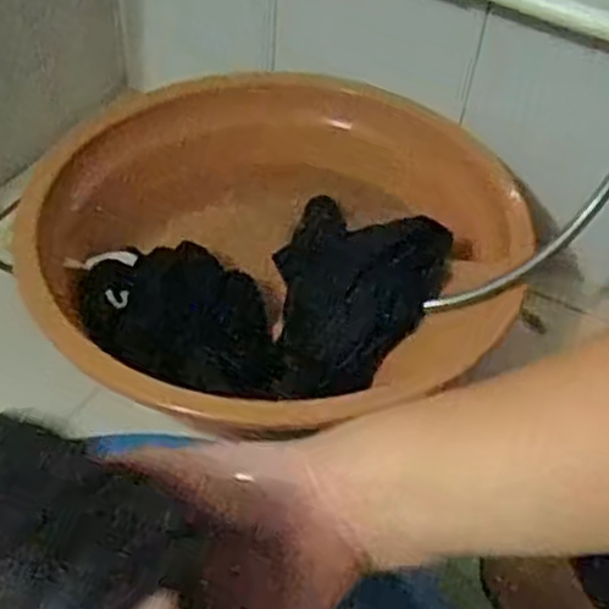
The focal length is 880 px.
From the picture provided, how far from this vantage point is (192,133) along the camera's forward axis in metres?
0.972

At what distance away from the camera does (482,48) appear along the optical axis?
935mm

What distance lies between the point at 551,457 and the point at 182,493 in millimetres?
143

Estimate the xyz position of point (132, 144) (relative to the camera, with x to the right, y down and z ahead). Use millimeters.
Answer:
(-191, -177, 986)

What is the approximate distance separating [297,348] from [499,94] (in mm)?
353

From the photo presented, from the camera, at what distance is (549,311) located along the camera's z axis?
1.017 m

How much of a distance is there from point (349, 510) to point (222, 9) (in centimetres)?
91.4

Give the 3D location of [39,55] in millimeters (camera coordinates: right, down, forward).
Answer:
(-335, -314, 1127)

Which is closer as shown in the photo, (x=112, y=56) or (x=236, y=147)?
(x=236, y=147)

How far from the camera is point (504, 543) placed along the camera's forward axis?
32.0cm

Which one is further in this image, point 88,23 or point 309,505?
point 88,23

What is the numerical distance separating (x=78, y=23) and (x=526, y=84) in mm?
565

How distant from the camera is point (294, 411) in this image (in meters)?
0.720

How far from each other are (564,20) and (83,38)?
2.007ft

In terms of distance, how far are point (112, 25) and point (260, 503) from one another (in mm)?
938

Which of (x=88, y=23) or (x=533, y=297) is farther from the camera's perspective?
(x=88, y=23)

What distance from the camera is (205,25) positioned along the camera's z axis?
3.738ft

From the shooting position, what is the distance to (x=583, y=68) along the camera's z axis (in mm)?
908

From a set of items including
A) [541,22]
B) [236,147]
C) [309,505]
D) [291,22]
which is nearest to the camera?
[309,505]

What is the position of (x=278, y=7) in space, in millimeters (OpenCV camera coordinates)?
(-32, -366, 1102)

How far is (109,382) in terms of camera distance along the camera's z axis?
28.48 inches

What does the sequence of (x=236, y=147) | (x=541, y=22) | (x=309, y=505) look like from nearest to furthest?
(x=309, y=505) → (x=541, y=22) → (x=236, y=147)

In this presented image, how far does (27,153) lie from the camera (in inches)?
44.66
